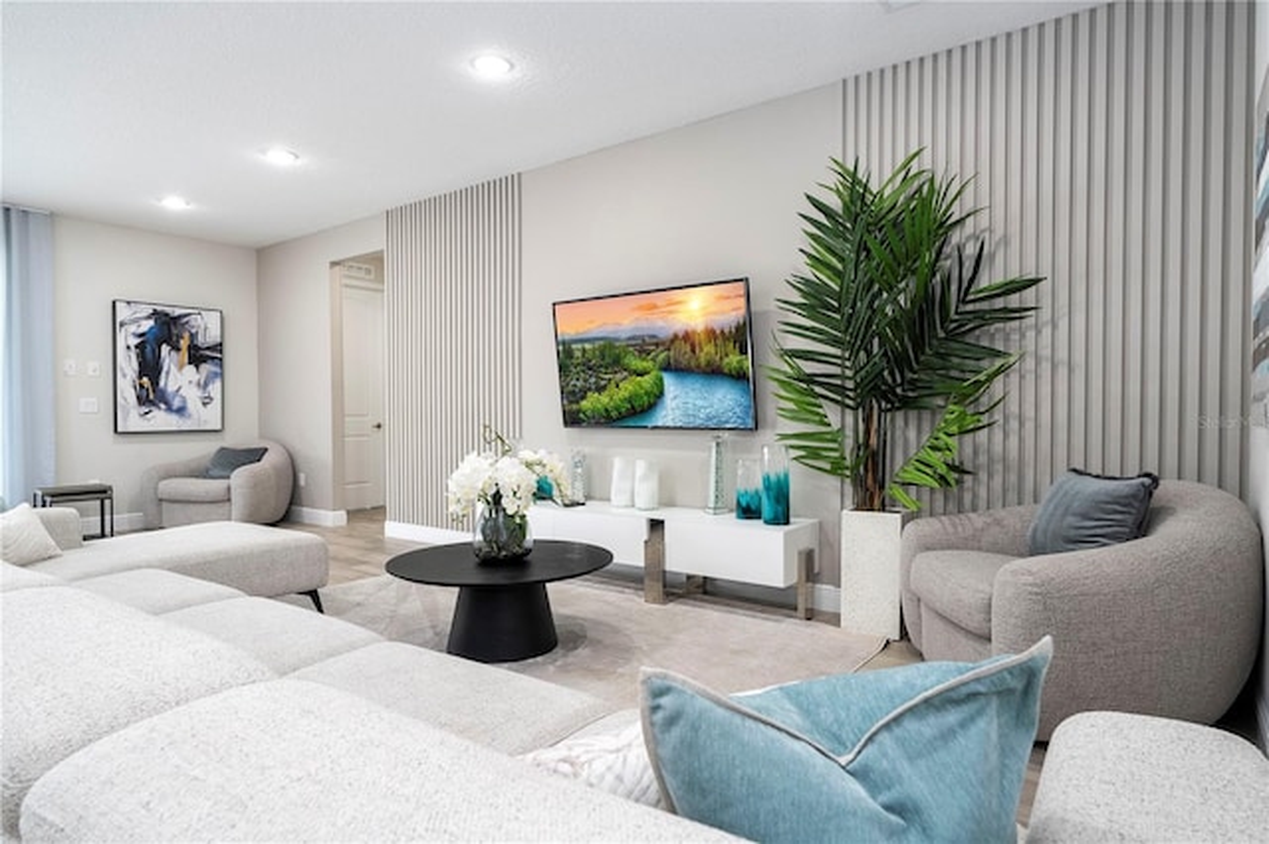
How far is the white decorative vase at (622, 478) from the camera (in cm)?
412.5
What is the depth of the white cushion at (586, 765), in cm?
71.0
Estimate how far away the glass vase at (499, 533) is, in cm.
289.3
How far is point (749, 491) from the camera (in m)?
3.695
